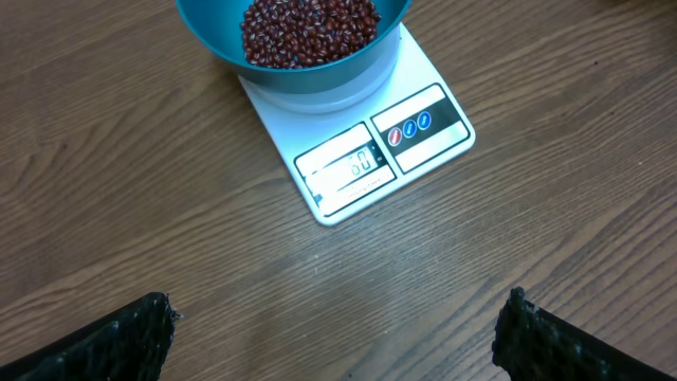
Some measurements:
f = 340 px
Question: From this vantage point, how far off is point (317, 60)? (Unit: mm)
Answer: 271

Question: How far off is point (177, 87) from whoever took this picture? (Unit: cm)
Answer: 32.6

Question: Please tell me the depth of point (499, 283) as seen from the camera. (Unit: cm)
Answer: 27.3

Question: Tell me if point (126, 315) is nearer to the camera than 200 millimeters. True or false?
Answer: true

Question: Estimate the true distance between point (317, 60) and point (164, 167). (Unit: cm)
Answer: 16.6

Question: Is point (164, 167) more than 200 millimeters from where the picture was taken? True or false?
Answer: true

